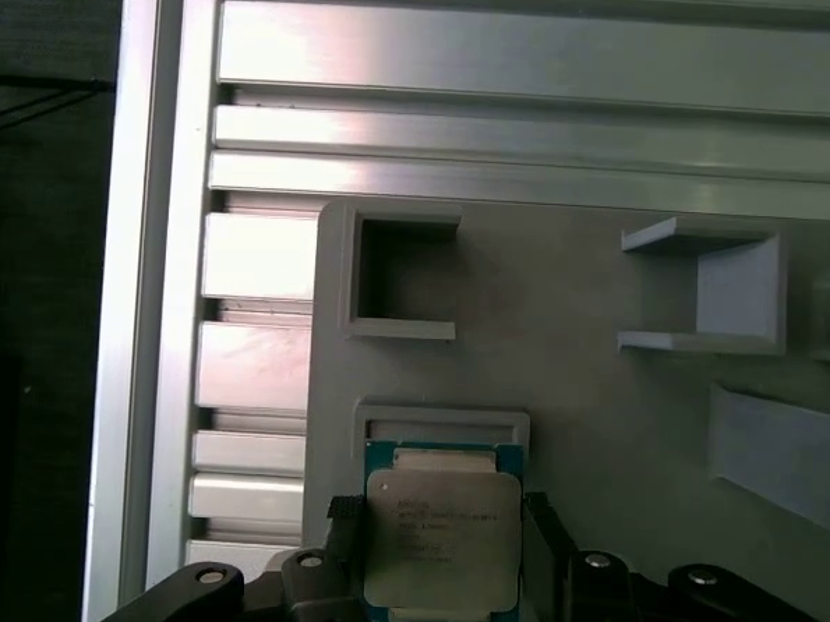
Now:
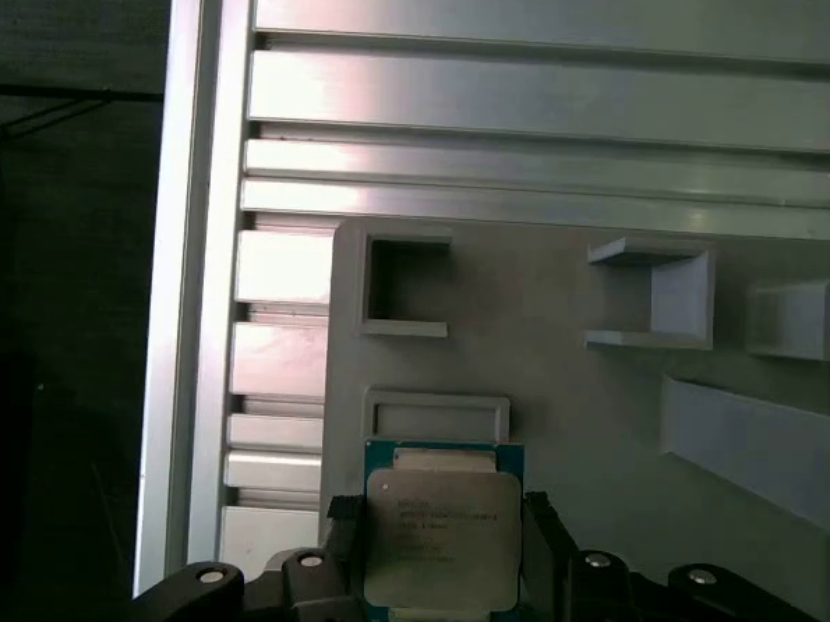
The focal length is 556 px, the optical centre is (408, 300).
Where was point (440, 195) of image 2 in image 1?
[445, 171]
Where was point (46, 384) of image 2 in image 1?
[33, 387]
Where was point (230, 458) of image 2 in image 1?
[196, 482]
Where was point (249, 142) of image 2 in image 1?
[218, 109]
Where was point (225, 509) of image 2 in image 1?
[189, 544]
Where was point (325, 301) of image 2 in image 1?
[309, 297]
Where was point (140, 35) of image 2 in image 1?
hidden
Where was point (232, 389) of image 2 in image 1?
[198, 401]
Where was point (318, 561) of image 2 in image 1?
on the gripper
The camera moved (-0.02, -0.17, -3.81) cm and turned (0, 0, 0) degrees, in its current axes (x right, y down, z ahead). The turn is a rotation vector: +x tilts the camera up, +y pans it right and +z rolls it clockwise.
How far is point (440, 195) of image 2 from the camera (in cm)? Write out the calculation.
In image 1: (445, 171)
Lens distortion: small
Corrected for the turn = (445, 171) rotated by (0, 0, 0) degrees = (445, 171)
Disparity in y = 171 − 195 = -24 px
Pixels from centre = 171 − 300 = -129 px
Depth = (focal length × move down − pixels from centre × move ahead) / disparity = (556 × (-0.17) − (-129) × (-3.81)) / (-24) = (-94.52 − 491.49) / (-24) = -586.01 / (-24) = 24.4 cm
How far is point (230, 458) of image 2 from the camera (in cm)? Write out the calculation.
In image 1: (196, 482)
Lens distortion: small
Corrected for the turn = (196, 482) rotated by (0, 0, 0) degrees = (196, 482)
Disparity in x = 196 − 230 = -34 px
Pixels from centre = 196 − 408 = -212 px
Depth = (focal length × move right − pixels from centre × move ahead) / disparity = (556 × (-0.02) − (-212) × (-3.81)) / (-34) = (-11.12 − 807.72) / (-34) = -818.84 / (-34) = 24.1 cm
